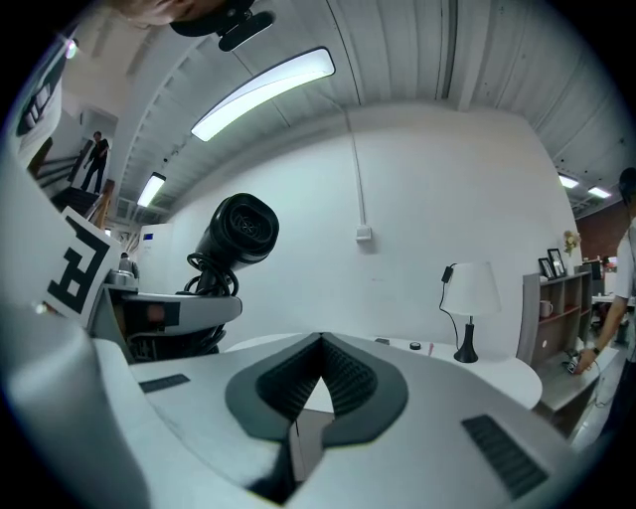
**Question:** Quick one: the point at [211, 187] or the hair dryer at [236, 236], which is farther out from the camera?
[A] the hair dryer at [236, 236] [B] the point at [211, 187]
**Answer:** [B] the point at [211, 187]

